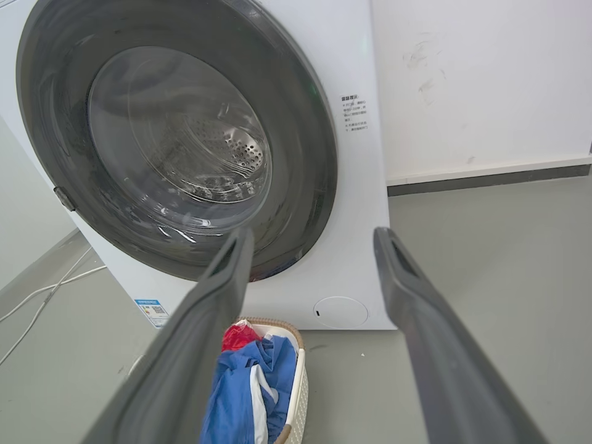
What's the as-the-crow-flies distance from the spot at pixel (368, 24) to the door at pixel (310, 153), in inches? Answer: 6.3 inches.
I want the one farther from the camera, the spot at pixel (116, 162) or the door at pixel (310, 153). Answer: The spot at pixel (116, 162).
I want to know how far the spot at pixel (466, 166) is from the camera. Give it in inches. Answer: 39.5 inches.
